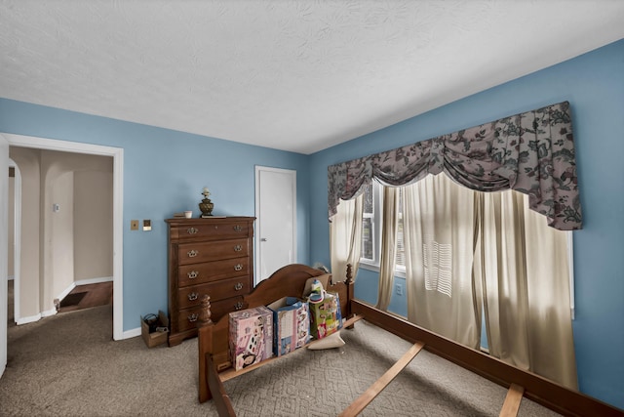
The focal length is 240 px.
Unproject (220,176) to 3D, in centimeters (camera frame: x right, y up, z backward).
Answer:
(-129, 46, -340)

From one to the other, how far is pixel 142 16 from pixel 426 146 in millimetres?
2435

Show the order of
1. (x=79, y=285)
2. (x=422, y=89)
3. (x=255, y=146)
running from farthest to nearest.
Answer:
(x=79, y=285) → (x=255, y=146) → (x=422, y=89)

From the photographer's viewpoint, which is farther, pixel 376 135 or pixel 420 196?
pixel 376 135

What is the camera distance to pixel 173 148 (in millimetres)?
3020

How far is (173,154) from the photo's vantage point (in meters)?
3.02

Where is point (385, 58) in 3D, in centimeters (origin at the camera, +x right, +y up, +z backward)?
(52, 105, -168)

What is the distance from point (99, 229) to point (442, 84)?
20.7ft

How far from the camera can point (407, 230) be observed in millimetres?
2766

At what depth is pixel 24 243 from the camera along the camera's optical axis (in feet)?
9.90

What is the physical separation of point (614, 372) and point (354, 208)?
257 cm

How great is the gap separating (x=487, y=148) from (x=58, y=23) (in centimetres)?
304

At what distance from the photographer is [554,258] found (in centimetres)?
178

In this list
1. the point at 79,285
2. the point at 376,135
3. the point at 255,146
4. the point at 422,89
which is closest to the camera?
the point at 422,89

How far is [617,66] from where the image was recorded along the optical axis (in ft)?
5.07

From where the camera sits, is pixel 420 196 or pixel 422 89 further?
pixel 420 196

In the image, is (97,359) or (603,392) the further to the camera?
(97,359)

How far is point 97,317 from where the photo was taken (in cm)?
313

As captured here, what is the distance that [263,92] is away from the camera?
2.13 metres

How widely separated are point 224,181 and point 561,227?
11.5ft

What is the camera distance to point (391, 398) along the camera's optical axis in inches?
69.5

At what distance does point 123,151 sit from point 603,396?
4.62 m

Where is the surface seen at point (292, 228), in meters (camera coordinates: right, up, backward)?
(-0.33, -0.33, -4.11)
